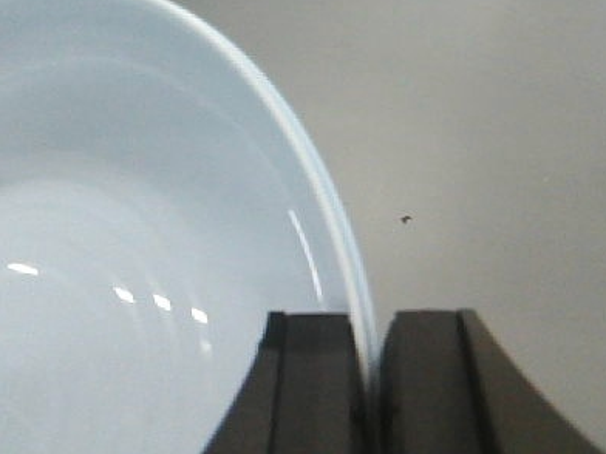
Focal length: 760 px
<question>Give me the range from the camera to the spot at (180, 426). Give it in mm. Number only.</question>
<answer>163</answer>
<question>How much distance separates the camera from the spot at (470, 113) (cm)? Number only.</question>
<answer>175.0</answer>
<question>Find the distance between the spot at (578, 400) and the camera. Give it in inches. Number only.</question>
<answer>48.8</answer>
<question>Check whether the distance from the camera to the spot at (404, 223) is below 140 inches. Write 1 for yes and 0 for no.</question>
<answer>1</answer>
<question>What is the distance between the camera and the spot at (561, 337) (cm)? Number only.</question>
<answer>132.3</answer>
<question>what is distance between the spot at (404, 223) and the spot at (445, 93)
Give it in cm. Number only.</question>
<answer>46.3</answer>
